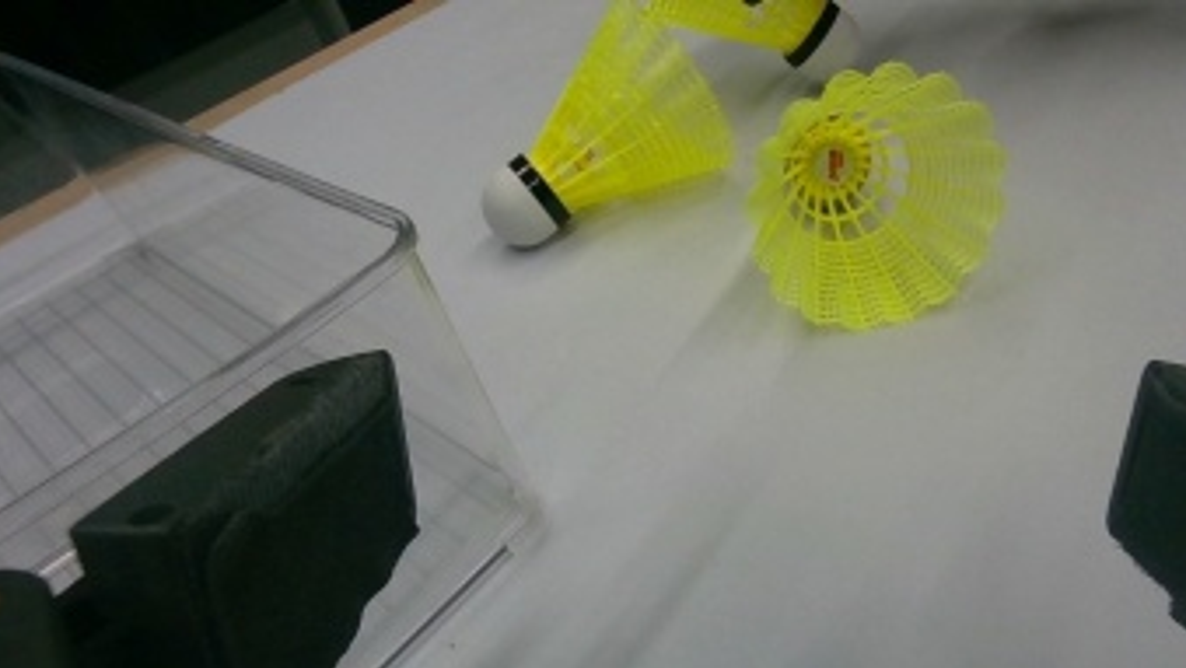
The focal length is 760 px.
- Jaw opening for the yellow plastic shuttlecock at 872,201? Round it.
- 6 centimetres wide.
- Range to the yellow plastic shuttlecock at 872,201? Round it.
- That's 22 centimetres.
